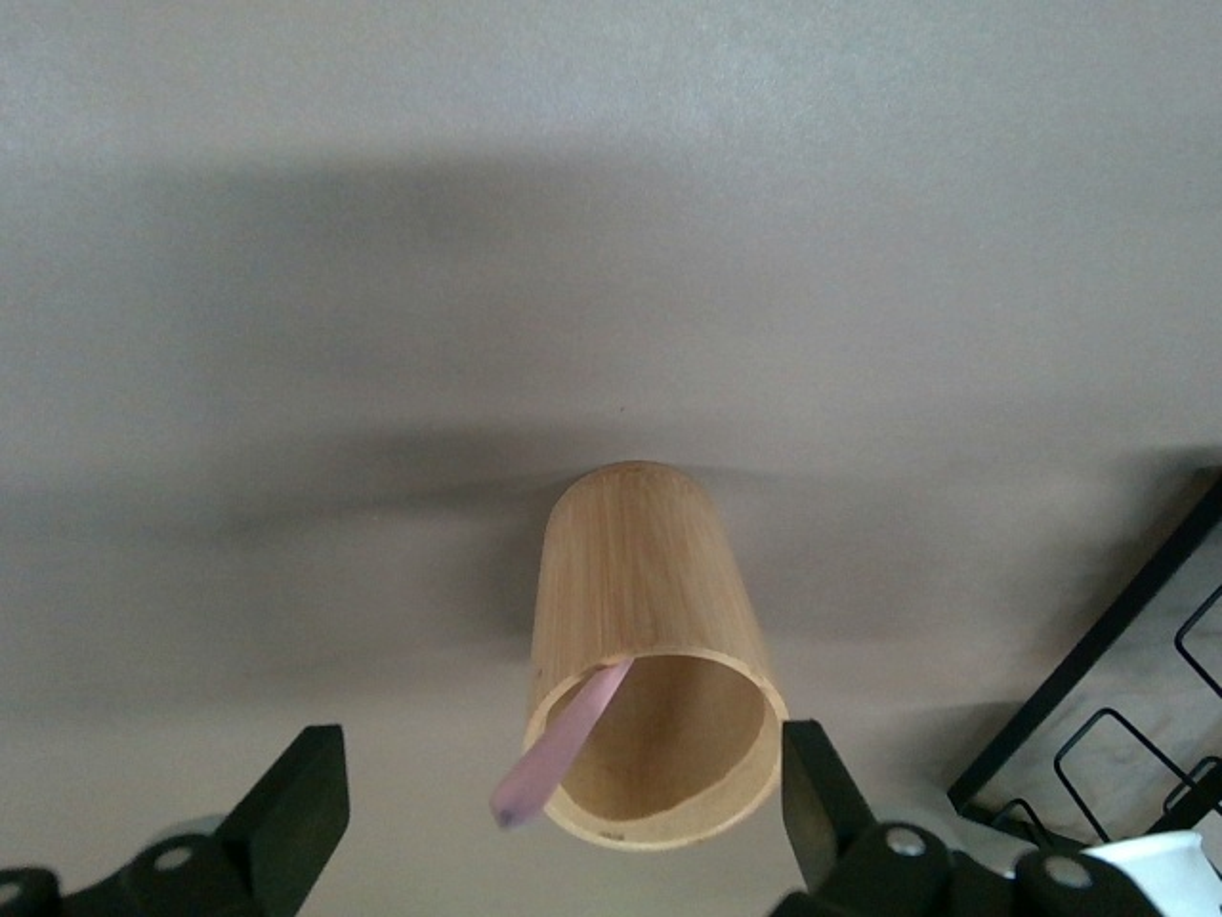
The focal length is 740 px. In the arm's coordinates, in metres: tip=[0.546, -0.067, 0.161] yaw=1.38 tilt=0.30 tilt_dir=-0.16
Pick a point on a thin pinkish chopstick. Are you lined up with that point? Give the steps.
Thin pinkish chopstick: at (558, 747)
Going straight down, the gripper lands at: (566, 730)
Gap right in the picture: about -0.001 m
Gap up in the picture: about 0.007 m (measured parallel to the ground, though from here the point appears below the landing spot)
Picture right, in the arm's axes = (cos(yaw), sin(yaw)) = (cos(1.38), sin(1.38)) = (0.190, 0.982)
Picture up, in the arm's axes = (-sin(yaw), cos(yaw)) = (-0.982, 0.190)
Move = gap right * picture right + gap up * picture up = -0.001 * (0.190, 0.982) + 0.007 * (-0.982, 0.190) = (-0.007, 0.000) m
Goal = tip + move = (0.546, -0.067) + (-0.007, 0.000) = (0.539, -0.067) m
Length of the move = sqrt((-0.007)^2 + 0.000^2) = 0.007 m
Lined up (within 0.02 m)? 0.007 < 0.02, so yes
